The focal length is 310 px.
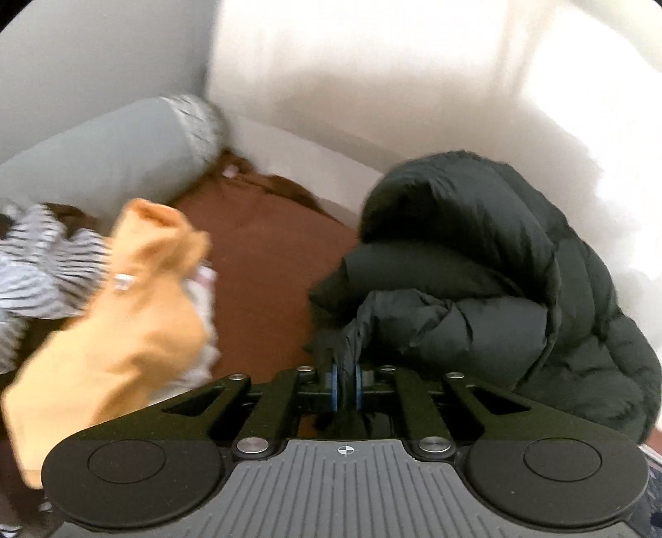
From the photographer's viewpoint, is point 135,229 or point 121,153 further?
point 121,153

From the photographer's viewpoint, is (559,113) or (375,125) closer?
(559,113)

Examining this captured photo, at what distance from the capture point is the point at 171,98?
0.336 meters

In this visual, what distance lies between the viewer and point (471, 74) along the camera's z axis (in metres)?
0.272

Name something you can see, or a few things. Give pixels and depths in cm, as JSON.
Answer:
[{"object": "grey bolster", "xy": [104, 157], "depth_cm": 25.5}]

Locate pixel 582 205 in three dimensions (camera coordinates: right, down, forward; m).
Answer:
(0.317, -0.107, 0.306)

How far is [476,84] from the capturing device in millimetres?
278

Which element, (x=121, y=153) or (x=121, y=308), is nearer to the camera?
(x=121, y=308)

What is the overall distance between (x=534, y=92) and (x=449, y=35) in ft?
0.387

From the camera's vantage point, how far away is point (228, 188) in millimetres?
432

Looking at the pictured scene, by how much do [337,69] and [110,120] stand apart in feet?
0.976

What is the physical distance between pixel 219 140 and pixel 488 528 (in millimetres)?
541

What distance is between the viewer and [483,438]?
0.188ft

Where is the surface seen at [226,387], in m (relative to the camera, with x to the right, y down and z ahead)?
(-0.035, 0.030, 0.085)

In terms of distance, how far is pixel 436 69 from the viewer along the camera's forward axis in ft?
0.934

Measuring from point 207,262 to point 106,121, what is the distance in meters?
0.233

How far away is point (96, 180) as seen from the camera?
0.252 metres

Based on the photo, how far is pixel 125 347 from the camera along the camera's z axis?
147 mm
